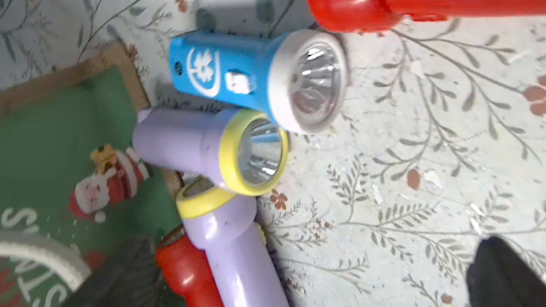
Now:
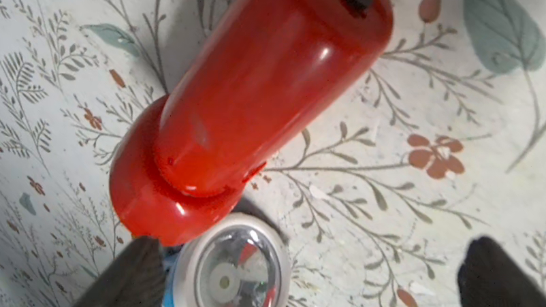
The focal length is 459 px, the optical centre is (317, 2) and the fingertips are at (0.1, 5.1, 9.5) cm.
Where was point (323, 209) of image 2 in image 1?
[408, 82]
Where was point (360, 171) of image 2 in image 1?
[473, 75]
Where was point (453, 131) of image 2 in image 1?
out of view
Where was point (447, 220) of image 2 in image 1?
[511, 144]
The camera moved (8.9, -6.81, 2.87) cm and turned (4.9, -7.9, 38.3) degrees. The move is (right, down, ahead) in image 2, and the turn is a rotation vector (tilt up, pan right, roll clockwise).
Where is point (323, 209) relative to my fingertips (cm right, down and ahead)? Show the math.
Same point in image 1: (408, 82)
Lens distortion: small
Corrected for the turn = (408, 82) rotated by (-4.9, 7.9, -38.3) degrees = (518, 25)
Shift in x = 518 - 323 = 195 px
Pixels from centre = 518 - 317 = 201 px
Depth = (focal length * move right - pixels from centre * move ahead) / shift = (459 * 8.9 - 201 * 2.87) / 195 = (4085.1 - 576.87) / 195 = 3508.23 / 195 = 18.0 cm
Right of the camera ≈ 0.2 cm
Down from the camera ≈ 7.6 cm
From the fingertips = (right, down, depth) - fingertips = (0.2, 7.6, 18.0) - (0.1, 5.1, 9.5) = (0.1, 2.5, 8.5) cm
Would the fingertips close on that exact spot? no
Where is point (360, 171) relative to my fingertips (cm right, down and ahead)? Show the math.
Same point in image 1: (473, 75)
Lens distortion: small
Corrected for the turn = (473, 75) rotated by (-4.9, 7.9, -38.3) degrees = (570, -24)
Shift in x = 570 - 360 = 210 px
Pixels from centre = 570 - 317 = 253 px
Depth = (focal length * move right - pixels from centre * move ahead) / shift = (459 * 8.9 - 253 * 2.87) / 210 = (4085.1 - 726.11) / 210 = 3358.99 / 210 = 16.0 cm
Right of the camera ≈ 1.5 cm
Down from the camera ≈ 5.5 cm
From the fingertips = (right, down, depth) - fingertips = (1.5, 5.5, 16.0) - (0.1, 5.1, 9.5) = (1.4, 0.4, 6.5) cm
Would the fingertips close on that exact spot? no
